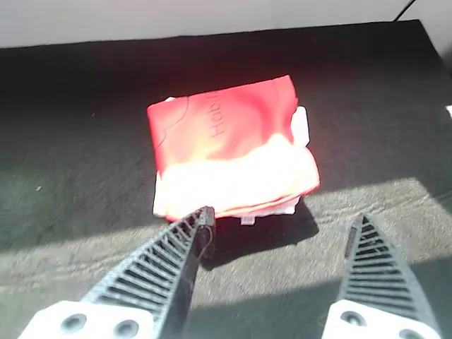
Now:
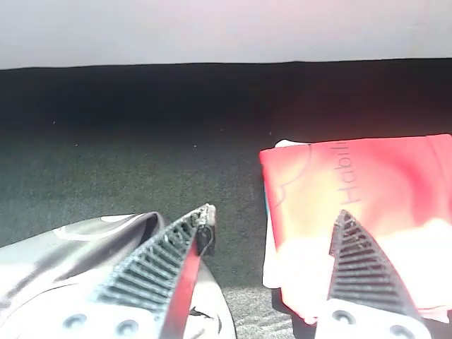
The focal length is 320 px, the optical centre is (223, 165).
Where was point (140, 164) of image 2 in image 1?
[40, 132]
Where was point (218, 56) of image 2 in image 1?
[109, 33]
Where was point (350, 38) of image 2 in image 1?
[222, 14]
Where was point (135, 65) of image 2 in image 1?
[29, 44]
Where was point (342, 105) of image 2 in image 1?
[222, 70]
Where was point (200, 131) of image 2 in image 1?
[97, 99]
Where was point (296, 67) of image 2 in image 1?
[181, 41]
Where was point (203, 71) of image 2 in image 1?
[96, 47]
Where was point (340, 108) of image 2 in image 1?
[220, 73]
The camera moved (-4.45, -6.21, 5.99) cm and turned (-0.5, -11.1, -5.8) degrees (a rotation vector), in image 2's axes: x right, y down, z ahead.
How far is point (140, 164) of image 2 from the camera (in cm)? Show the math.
Same point in image 1: (40, 132)
Lens distortion: small
Corrected for the turn = (40, 132) rotated by (0.5, 11.1, 5.8) degrees = (119, 118)
Disparity in y = 118 - 164 = -46 px
Pixels from centre = 118 - 165 = -47 px
Depth = (focal length × move down - pixels from centre × move ahead) / disparity = (320 × (-6.21) - (-47) × 5.99) / (-46) = (-1987.2 - (-281.53)) / (-46) = -1705.67 / (-46) = 37.1 cm
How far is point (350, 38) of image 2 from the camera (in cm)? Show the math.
Same point in image 1: (222, 14)
Lens distortion: small
Corrected for the turn = (222, 14) rotated by (0.5, 11.1, 5.8) degrees = (301, 11)
Disparity in x = 301 - 350 = -49 px
Pixels from centre = 301 - 223 = 78 px
Depth = (focal length × move right - pixels from centre × move ahead) / disparity = (320 × (-4.45) - 78 × 5.99) / (-49) = (-1424 - 467.22) / (-49) = -1891.22 / (-49) = 38.6 cm
